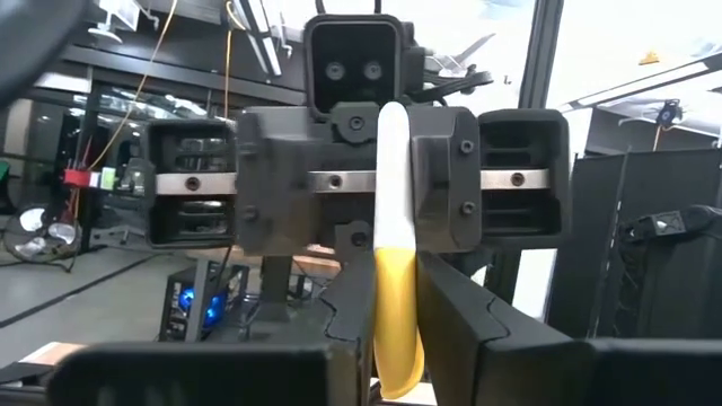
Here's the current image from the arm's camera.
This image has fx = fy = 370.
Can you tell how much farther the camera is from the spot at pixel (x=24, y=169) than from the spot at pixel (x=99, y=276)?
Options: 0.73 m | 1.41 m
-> 0.73 m
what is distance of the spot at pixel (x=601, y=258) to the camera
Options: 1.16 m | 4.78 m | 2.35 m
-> 2.35 m
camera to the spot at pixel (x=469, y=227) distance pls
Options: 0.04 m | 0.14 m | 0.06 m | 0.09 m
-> 0.14 m
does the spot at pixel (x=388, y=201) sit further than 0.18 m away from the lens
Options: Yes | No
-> No
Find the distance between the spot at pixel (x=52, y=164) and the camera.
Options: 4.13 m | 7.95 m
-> 4.13 m
